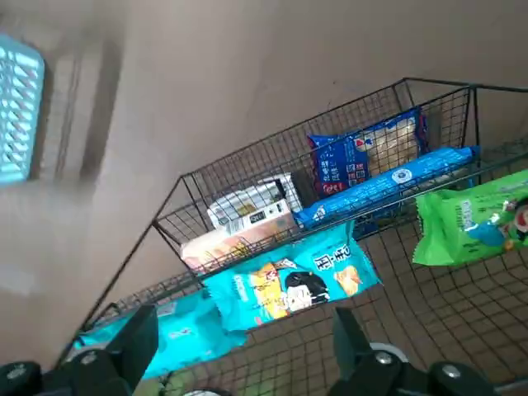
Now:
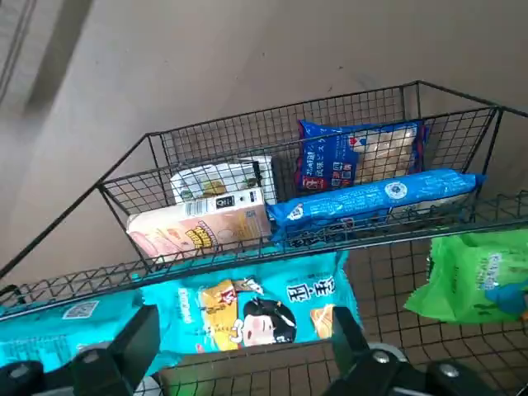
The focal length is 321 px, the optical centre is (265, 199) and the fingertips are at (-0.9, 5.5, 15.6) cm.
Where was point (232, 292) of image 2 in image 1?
[273, 271]
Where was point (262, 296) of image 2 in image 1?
[296, 269]
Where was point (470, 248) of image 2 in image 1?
[444, 200]
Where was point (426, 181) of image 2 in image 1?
[428, 162]
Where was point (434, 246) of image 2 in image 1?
[420, 206]
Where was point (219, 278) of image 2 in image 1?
[261, 262]
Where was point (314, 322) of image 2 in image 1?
[341, 283]
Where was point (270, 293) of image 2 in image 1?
[302, 267]
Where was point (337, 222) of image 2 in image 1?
[356, 214]
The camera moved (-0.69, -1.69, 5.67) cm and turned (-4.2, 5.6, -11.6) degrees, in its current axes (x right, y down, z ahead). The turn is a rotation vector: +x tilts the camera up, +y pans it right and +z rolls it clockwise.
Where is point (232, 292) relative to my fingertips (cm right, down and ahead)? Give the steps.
Match in image 1: (273, 271)
Lens distortion: small
Corrected for the turn = (273, 271) rotated by (4.2, -5.6, 11.6) degrees = (230, 244)
Parallax in y = 244 - 292 = -48 px
Pixels from centre = 244 - 199 = 45 px
Depth = (focal length * move down - pixels from centre * move ahead) / parallax = (321 * (-1.69) - 45 * 5.67) / (-48) = (-542.49 - 255.15) / (-48) = -797.64 / (-48) = 16.6 cm
Right of the camera = (x - centre x) * depth / focal length = (232 - 265) * 16.6 / 321 = -1.7 cm
Down from the camera = (y - centre y) * depth / focal length = (292 - 199) * 16.6 / 321 = 4.8 cm
Offset = (right, down, depth) - fingertips = (-1.7, 4.8, 16.6) - (-0.9, 5.5, 15.6) = (-0.8, -0.7, 1.0) cm
If I closed now, would that point be between the fingertips? maybe
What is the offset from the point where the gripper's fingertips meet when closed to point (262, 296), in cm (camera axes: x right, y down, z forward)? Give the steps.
Match in image 1: (296, 269)
Lens distortion: small
Corrected for the turn = (296, 269) rotated by (4.2, -5.6, 11.6) degrees = (252, 246)
Parallax in y = 246 - 296 = -50 px
Pixels from centre = 246 - 199 = 47 px
Depth = (focal length * move down - pixels from centre * move ahead) / parallax = (321 * (-1.69) - 47 * 5.67) / (-50) = (-542.49 - 266.49) / (-50) = -808.98 / (-50) = 16.2 cm
Right of the camera = (x - centre x) * depth / focal length = (262 - 265) * 16.2 / 321 = -0.2 cm
Down from the camera = (y - centre y) * depth / focal length = (296 - 199) * 16.2 / 321 = 4.9 cm
Offset = (right, down, depth) - fingertips = (-0.2, 4.9, 16.2) - (-0.9, 5.5, 15.6) = (0.7, -0.6, 0.6) cm
If I closed now, would that point be between the fingertips? maybe
